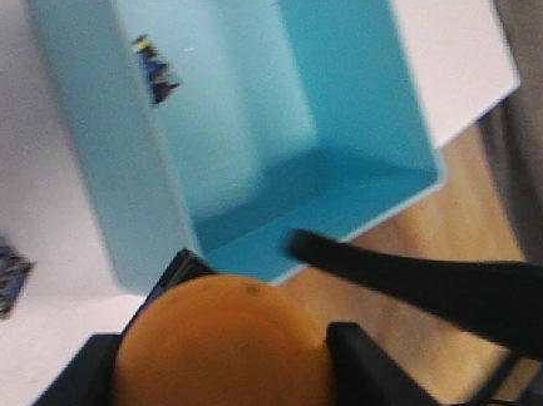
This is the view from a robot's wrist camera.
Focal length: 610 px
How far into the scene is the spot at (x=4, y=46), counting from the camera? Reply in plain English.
The spot at (x=4, y=46) has a depth from the camera of 0.348 metres.
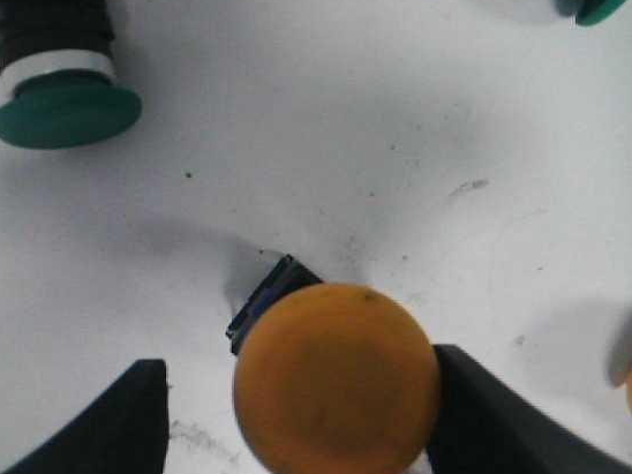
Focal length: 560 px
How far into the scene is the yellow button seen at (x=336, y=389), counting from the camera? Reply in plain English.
The yellow button seen at (x=336, y=389) has a depth from the camera of 0.104 metres.
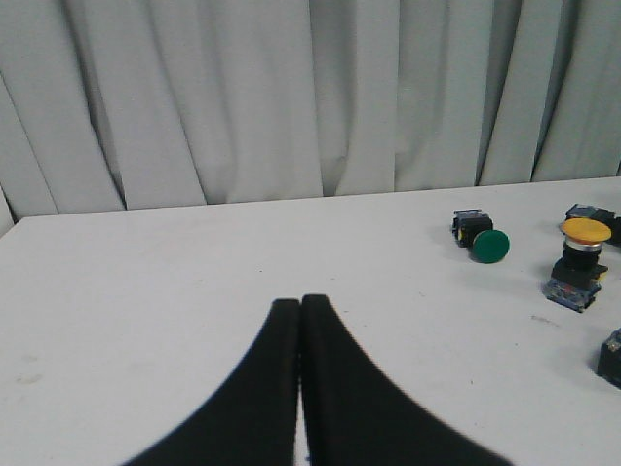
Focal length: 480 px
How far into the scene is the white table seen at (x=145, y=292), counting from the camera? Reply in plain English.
The white table seen at (x=145, y=292) has a depth from the camera of 0.532 metres.
